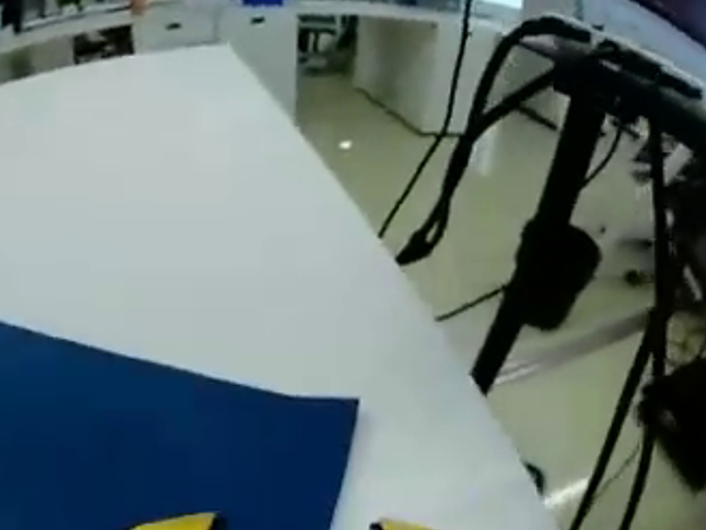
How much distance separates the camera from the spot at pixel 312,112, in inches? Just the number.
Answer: 108.3
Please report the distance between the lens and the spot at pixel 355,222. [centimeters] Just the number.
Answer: 30.1
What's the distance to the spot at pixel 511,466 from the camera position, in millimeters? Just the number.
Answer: 163
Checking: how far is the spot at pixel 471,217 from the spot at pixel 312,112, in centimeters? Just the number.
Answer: 135.0
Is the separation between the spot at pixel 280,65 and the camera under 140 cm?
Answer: No.
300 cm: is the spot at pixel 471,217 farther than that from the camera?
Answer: No.
